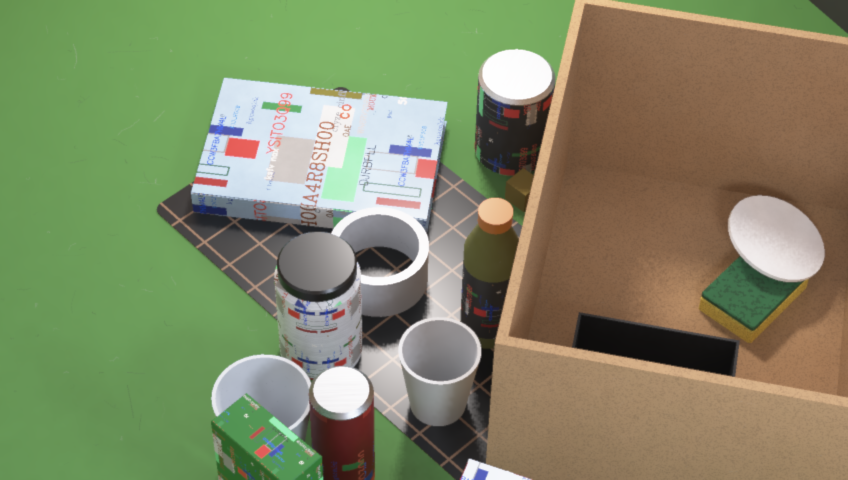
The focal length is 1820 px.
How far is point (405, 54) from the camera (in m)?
1.92
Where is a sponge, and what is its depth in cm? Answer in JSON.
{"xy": [747, 299], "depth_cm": 167.7}
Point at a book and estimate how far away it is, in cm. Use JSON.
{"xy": [317, 154], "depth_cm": 178.4}
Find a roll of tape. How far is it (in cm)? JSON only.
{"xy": [398, 238], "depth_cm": 173.1}
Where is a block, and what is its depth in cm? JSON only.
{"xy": [519, 189], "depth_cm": 176.5}
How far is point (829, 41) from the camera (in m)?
1.62
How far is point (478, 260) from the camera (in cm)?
158.4
